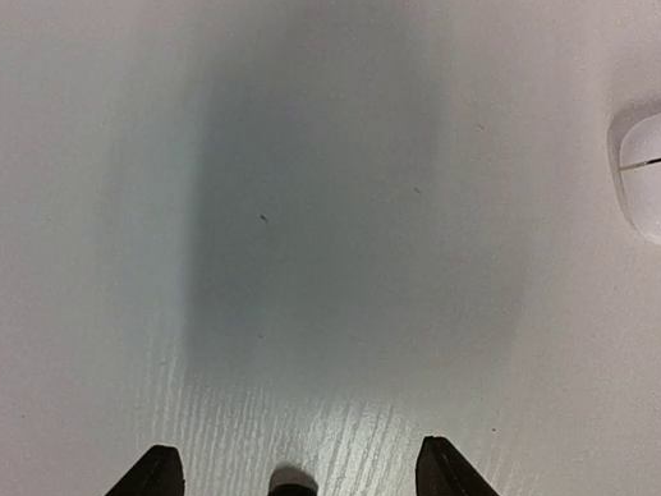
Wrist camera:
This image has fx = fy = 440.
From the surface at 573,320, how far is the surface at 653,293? 0.038 meters.
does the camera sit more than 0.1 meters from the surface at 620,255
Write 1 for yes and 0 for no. 1
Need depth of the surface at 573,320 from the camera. 0.138 meters.
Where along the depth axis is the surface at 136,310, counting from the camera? 0.150 meters.
